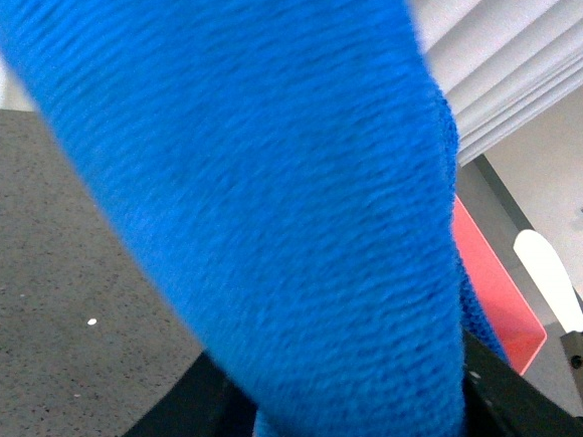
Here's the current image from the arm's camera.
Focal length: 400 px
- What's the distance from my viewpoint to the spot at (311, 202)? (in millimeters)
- Roughly 60 millimetres from the viewpoint.
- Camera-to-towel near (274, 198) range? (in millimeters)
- Maybe 60 millimetres.
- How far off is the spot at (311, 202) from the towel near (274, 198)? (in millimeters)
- Straight line: 5 millimetres.
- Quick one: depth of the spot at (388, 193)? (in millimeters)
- Roughly 61 millimetres.
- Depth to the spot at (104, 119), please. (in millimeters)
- Roughly 62 millimetres from the viewpoint.
